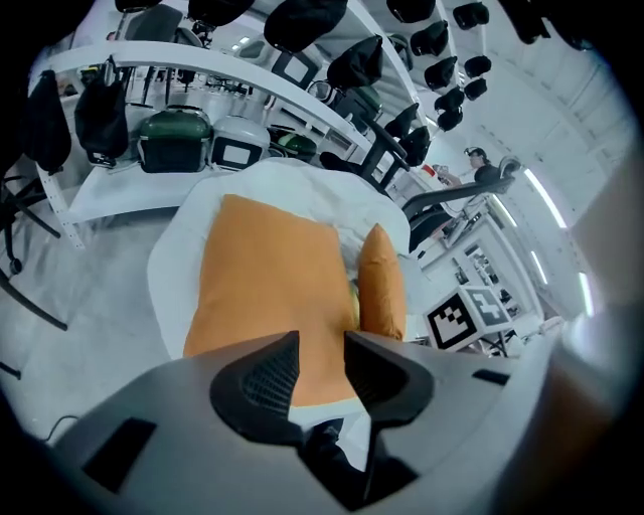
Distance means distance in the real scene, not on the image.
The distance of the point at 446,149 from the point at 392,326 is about 5420 mm.
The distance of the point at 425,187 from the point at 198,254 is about 1866 mm.
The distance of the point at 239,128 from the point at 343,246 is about 718 mm.
